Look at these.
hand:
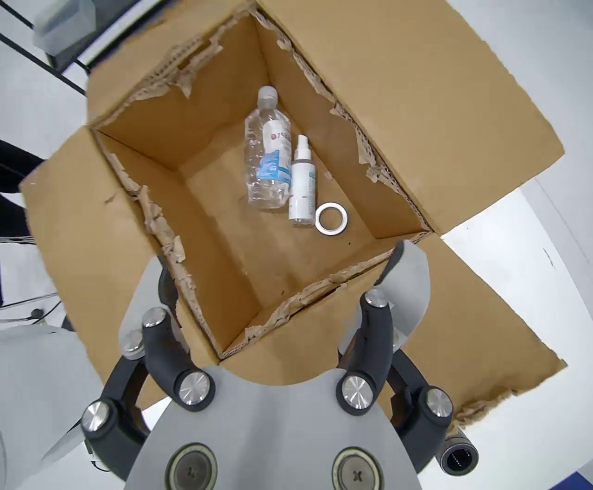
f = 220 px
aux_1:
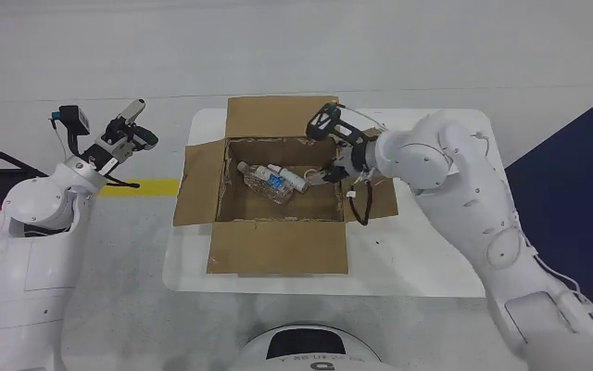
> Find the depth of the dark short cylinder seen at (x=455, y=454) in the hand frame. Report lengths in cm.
26.5 centimeters.
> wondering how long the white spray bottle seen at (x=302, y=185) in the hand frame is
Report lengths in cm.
14.0 centimeters.
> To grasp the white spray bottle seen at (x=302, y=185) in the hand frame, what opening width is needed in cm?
3.7 centimeters.
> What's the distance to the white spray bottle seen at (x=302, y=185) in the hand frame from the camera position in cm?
32.5 centimeters.
